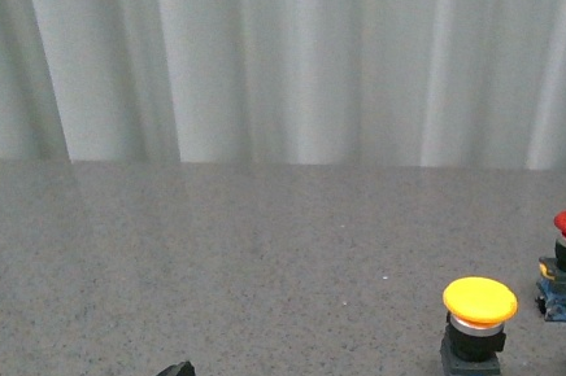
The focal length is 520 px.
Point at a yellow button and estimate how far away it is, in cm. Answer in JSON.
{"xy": [482, 302], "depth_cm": 26.6}
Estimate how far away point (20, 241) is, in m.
0.47
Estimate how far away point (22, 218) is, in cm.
51.1
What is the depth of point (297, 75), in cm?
62.3
